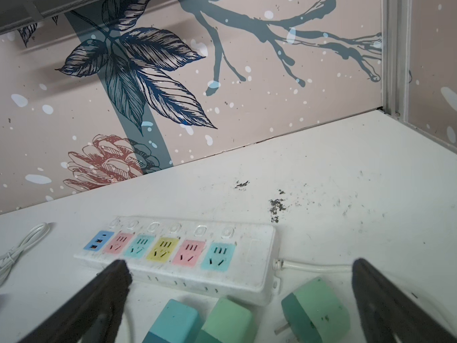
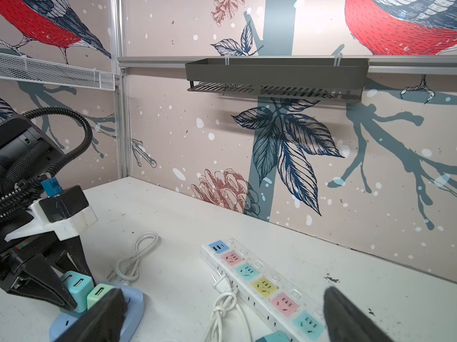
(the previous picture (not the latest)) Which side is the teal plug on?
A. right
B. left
A
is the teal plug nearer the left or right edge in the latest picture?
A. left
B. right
A
